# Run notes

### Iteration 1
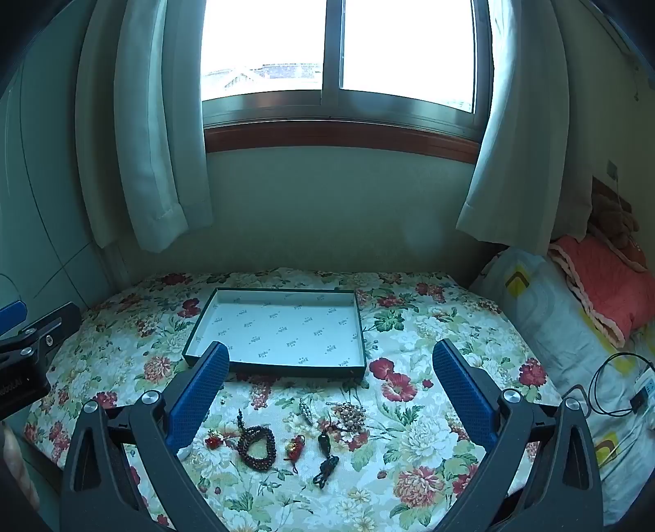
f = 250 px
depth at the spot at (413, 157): 0.630 m
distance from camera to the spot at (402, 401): 0.367 m
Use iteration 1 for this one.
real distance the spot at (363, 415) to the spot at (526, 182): 0.677 m

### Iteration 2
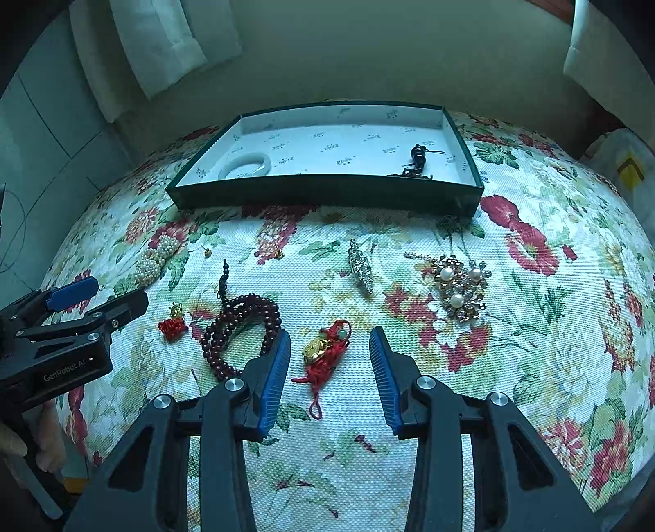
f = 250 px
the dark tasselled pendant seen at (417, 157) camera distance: 0.239 m
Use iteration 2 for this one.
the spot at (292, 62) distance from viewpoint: 0.409 m

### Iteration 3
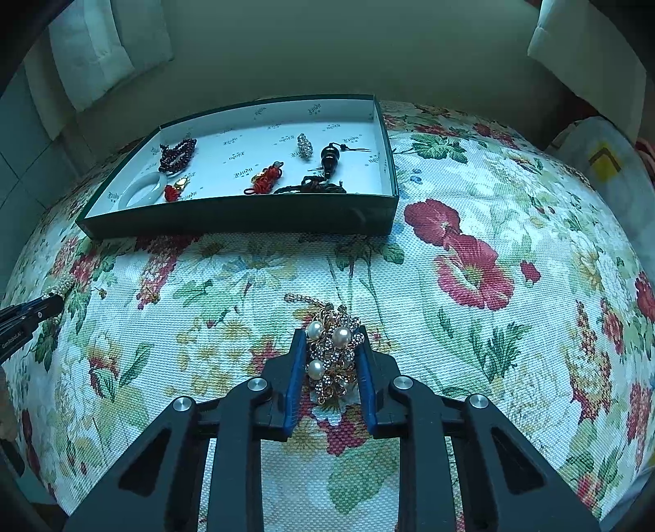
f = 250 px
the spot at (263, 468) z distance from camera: 0.094 m
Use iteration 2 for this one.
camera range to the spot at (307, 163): 0.272 m
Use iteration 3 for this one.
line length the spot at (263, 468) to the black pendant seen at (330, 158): 0.229 m
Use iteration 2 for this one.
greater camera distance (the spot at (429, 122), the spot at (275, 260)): the spot at (429, 122)
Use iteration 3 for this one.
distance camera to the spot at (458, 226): 0.174 m
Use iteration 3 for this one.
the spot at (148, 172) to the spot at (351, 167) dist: 0.274 m
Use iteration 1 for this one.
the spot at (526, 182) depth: 0.486 m
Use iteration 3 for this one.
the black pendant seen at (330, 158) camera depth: 0.203 m
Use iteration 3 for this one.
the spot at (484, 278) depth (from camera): 0.147 m
